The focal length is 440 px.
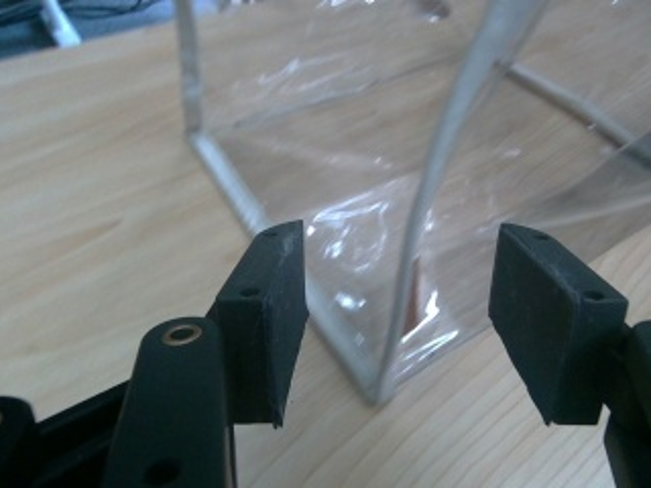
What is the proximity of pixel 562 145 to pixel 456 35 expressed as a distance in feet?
0.50

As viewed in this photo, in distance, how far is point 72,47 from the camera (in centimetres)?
35.2

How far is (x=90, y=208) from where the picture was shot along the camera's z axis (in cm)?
25.0

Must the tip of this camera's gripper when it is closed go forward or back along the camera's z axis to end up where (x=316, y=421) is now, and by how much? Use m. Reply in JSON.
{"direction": "forward", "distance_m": 0.064}

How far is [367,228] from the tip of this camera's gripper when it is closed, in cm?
12.7

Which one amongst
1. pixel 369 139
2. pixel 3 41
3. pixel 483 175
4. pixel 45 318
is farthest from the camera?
pixel 3 41

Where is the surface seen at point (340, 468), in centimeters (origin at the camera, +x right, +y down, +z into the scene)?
(0.6, 8.5, 16.6)

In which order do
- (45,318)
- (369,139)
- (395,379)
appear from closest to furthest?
(395,379)
(45,318)
(369,139)

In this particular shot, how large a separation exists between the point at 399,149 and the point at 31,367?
0.725 feet

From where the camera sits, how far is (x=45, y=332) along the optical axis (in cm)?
20.3

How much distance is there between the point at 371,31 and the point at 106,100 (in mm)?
216

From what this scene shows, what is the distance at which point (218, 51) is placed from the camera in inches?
13.76

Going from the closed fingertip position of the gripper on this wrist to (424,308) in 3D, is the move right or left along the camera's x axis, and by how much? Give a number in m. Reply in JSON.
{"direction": "right", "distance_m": 0.028}

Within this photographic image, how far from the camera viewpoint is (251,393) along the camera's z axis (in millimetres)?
79

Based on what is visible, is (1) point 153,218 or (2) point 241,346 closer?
(2) point 241,346

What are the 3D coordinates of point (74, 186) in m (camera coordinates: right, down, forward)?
(-0.141, -0.033, 0.261)

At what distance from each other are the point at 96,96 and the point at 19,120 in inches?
1.89

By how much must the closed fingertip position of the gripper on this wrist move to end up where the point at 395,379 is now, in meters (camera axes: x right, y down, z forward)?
(0.011, 0.050, 0.074)

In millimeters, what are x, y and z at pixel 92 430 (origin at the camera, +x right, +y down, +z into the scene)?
(-33, 26, 65)

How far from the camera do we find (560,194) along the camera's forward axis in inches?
10.05

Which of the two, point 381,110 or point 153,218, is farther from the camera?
point 381,110

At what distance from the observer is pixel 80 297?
0.704 ft

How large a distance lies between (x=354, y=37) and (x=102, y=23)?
158.8 cm

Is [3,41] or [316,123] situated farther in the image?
[3,41]

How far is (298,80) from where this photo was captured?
327 mm

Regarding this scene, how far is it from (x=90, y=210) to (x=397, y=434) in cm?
19.7

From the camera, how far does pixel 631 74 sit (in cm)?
34.2
